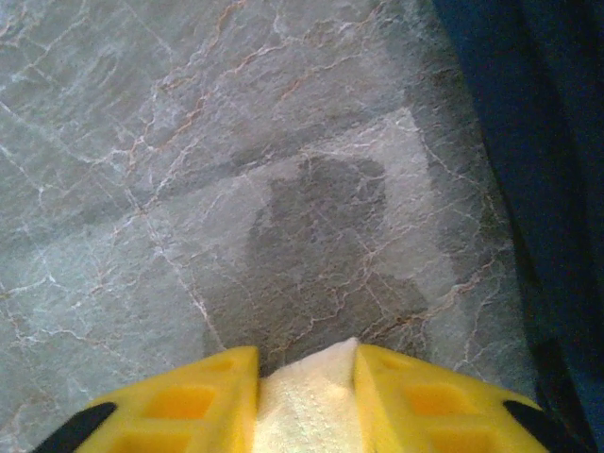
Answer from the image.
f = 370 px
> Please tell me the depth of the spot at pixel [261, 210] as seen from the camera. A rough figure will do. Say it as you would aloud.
ninety-four millimetres
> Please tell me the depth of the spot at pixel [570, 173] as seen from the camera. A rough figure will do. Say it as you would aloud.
seventy millimetres
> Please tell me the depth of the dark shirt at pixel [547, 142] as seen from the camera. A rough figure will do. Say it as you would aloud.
seventy-two millimetres
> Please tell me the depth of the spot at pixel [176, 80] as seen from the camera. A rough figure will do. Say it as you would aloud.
ninety-three millimetres
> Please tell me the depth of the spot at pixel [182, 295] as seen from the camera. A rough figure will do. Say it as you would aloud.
ninety-six millimetres
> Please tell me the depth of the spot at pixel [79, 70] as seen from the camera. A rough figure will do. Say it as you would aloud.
ninety-four millimetres
